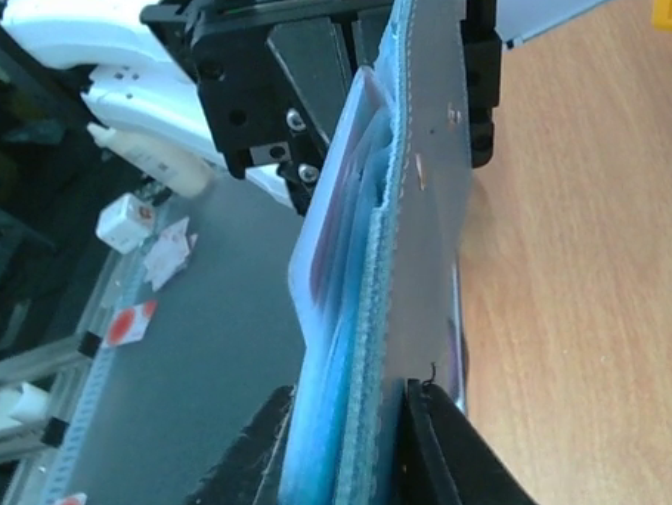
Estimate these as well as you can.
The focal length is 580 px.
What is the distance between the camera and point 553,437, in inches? 14.4 in
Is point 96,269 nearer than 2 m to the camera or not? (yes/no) No
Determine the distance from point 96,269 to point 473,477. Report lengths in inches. 134.9 in
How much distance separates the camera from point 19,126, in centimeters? 441.4 cm
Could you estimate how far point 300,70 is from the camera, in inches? 6.2 in
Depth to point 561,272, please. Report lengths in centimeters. 42.2 cm
